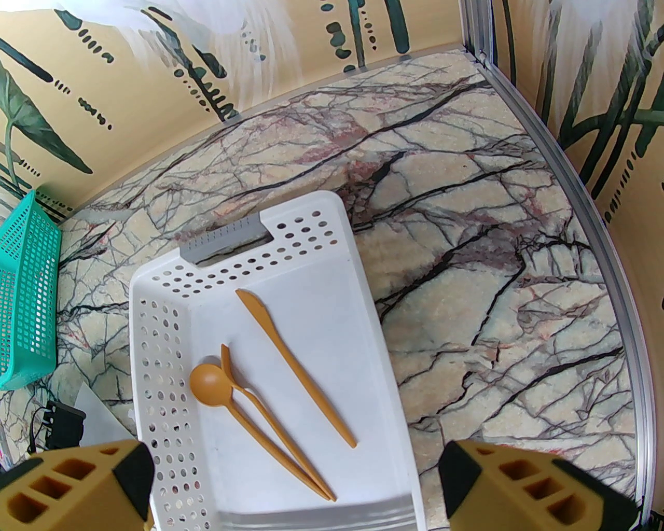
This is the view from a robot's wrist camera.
Query: Scanning the photo from its left edge to its right, does the centre come before or after the white tray @ (215, 480)?
Result: after
Query: For a person standing where the camera is and facing the same way, which hand, left or right, is nearer to the white tray @ (215, 480)?
Result: left
